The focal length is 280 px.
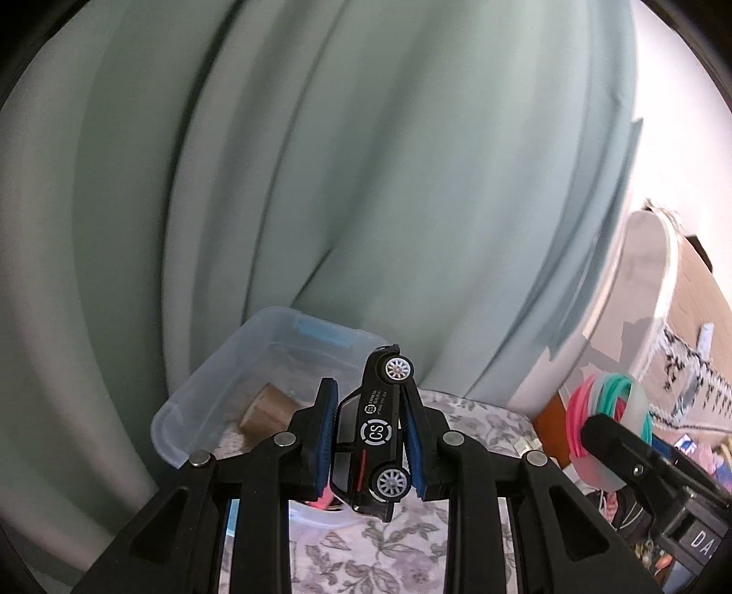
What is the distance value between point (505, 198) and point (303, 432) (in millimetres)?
432

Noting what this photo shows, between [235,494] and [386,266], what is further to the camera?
[386,266]

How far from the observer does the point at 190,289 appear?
290 mm

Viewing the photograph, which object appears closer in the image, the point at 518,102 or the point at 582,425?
the point at 582,425

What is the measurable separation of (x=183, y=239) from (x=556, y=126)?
547 millimetres

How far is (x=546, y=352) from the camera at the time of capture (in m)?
0.535

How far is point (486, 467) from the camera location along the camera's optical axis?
64 mm

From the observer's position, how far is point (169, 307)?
0.903 feet

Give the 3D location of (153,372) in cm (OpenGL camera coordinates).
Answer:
(-29.6, -8.5, -31.3)

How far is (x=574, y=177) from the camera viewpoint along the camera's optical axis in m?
0.336

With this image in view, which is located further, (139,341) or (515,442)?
(515,442)

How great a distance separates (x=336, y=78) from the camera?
294mm

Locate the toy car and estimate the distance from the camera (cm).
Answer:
[376, 439], 8.9 cm

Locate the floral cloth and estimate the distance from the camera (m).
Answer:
(394, 553), 0.268 m

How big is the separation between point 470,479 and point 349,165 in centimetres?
41.6

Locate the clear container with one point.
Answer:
(220,384)

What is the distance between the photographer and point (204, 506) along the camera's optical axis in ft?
0.165

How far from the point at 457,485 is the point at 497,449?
0.530m

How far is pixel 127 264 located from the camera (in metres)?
0.229

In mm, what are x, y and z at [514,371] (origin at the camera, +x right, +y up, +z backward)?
(325, -127, -536)

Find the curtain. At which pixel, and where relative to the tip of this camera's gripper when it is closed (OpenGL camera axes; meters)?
(320, 160), offset (-0.060, 0.252, -0.230)
